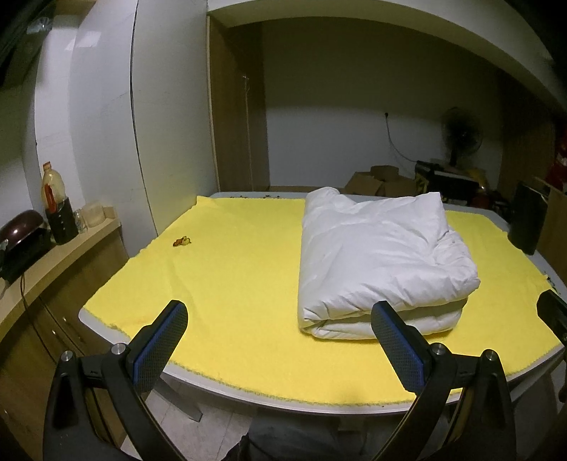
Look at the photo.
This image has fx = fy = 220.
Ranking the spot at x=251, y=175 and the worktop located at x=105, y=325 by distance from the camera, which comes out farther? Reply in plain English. Between the worktop located at x=105, y=325 and the spot at x=251, y=175, the one that lies farther from the camera is the spot at x=251, y=175.
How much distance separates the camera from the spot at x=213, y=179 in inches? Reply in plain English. From the look of it, the spot at x=213, y=179 is 40.0 in from the camera.
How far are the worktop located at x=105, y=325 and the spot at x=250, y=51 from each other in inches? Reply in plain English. The worktop located at x=105, y=325 and the spot at x=250, y=51 are 72.4 in apart.
